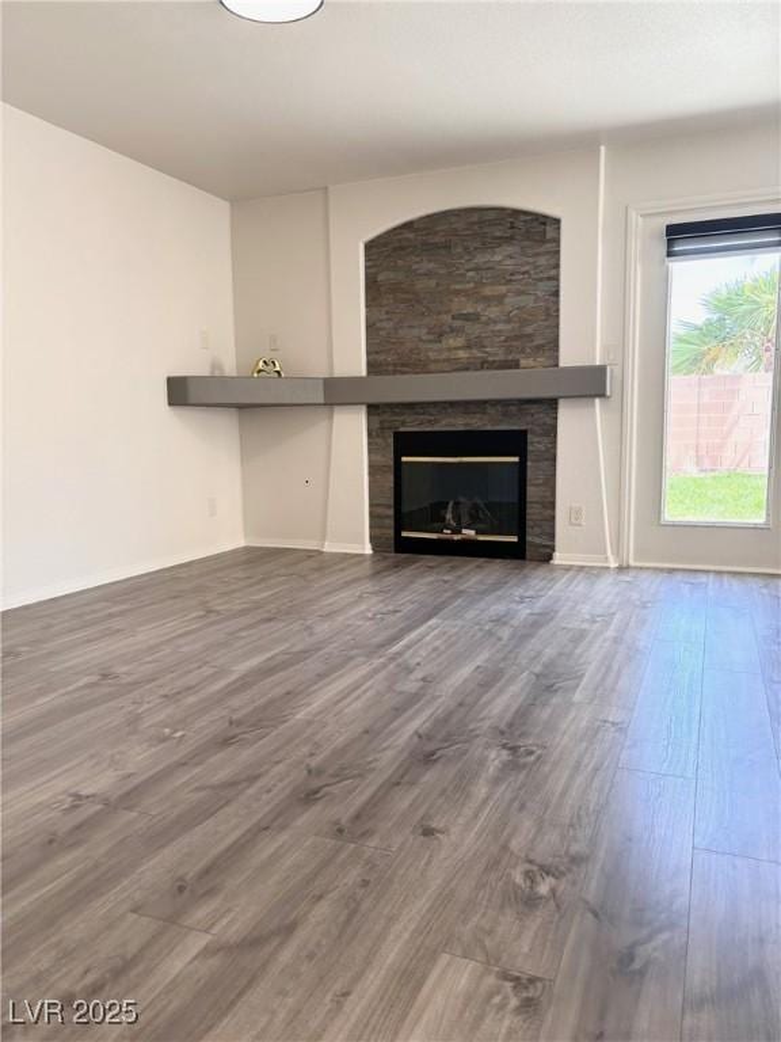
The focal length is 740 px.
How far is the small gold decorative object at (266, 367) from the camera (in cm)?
529.5
